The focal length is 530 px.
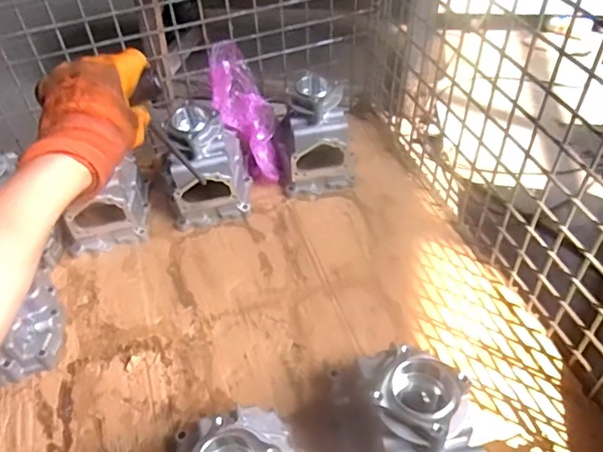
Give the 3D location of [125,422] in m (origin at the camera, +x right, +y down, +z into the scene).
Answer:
(-0.270, 0.302, 0.797)

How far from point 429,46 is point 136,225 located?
65.1 cm

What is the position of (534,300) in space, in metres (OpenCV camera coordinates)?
(0.370, 0.119, 0.868)

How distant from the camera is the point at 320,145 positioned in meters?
1.052

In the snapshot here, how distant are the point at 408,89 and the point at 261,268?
1.532ft

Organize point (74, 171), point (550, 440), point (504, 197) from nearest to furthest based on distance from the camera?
point (74, 171) → point (550, 440) → point (504, 197)

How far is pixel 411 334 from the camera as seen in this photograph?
87.7 cm

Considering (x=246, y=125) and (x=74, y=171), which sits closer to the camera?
(x=74, y=171)

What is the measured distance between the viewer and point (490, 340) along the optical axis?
0.871 metres

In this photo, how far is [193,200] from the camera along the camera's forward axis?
1.041 metres

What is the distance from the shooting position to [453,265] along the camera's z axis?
0.968 meters

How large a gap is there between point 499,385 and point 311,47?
765 mm

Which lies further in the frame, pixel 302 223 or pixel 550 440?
pixel 302 223

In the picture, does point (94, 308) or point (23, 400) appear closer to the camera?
point (23, 400)

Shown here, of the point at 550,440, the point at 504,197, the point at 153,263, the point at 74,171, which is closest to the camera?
the point at 74,171

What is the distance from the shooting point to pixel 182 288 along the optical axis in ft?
3.166

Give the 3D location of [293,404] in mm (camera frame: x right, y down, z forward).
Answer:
(-13, 276, 817)

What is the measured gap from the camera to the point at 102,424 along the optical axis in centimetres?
79.5

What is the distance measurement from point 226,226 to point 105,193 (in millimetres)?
246

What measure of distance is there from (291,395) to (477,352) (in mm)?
302

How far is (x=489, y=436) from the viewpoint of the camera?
756 mm

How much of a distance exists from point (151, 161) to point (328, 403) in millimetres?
701

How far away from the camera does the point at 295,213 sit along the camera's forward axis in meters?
1.098
